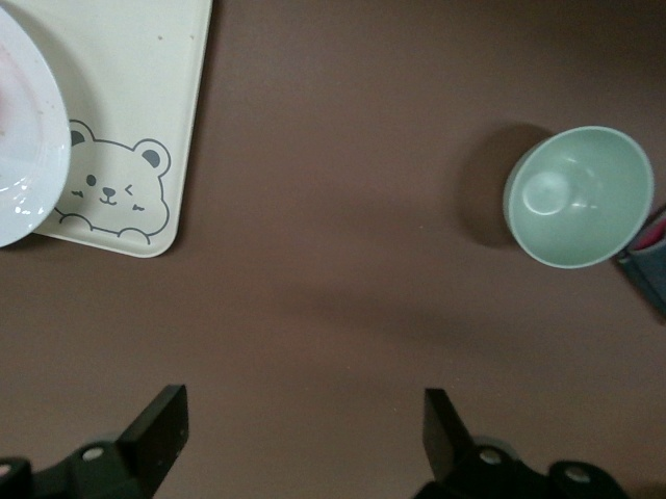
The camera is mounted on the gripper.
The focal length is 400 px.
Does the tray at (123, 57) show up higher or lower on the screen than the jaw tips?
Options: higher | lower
higher

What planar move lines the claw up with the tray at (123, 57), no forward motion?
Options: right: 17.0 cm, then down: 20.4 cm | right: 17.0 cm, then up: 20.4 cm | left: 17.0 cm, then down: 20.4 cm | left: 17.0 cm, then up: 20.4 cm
left: 17.0 cm, then up: 20.4 cm

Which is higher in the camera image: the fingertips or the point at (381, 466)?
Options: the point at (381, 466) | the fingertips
the fingertips

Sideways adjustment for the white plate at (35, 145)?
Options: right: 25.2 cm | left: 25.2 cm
left: 25.2 cm

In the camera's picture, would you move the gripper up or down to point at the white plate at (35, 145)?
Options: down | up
up

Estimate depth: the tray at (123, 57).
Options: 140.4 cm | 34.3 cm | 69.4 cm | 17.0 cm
34.3 cm

